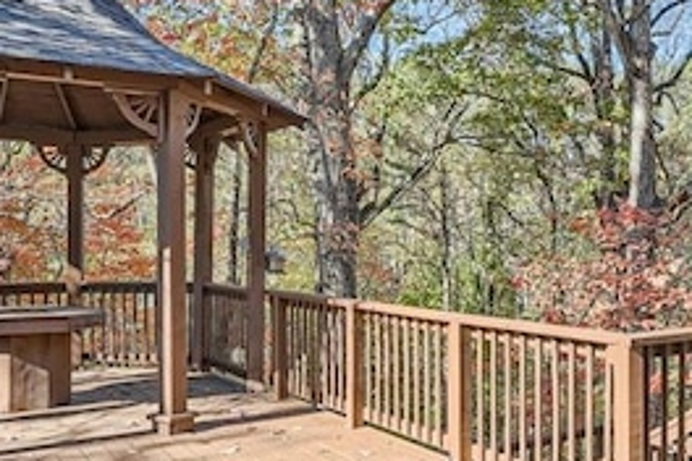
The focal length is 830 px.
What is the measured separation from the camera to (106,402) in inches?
289

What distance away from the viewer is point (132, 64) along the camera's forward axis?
598 centimetres

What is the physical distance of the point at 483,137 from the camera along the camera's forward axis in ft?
45.1

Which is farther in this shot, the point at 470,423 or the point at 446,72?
the point at 446,72

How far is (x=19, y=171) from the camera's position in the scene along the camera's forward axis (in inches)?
544

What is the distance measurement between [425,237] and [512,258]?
2752mm

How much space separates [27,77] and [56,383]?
8.39 feet

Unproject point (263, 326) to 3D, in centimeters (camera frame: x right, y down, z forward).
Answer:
(-73, 90, 776)

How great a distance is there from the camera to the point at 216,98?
263 inches

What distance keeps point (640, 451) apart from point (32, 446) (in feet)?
13.4

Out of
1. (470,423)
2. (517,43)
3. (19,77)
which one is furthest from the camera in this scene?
(517,43)

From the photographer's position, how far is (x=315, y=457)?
538 centimetres

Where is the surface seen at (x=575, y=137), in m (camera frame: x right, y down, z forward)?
(3.83, -1.54, 13.47)

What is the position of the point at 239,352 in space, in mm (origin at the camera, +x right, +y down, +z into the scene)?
(-1035, 1244, 8492)

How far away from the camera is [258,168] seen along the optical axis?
757 centimetres

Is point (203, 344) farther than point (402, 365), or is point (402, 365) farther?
point (203, 344)

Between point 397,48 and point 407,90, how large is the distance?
38.6 inches

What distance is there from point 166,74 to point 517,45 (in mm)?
7913

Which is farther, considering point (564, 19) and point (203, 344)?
point (564, 19)

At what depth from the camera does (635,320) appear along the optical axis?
845cm

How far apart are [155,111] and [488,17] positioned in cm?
726

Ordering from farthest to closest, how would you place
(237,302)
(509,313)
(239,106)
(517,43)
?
(509,313), (517,43), (237,302), (239,106)

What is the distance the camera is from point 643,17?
9.63 metres
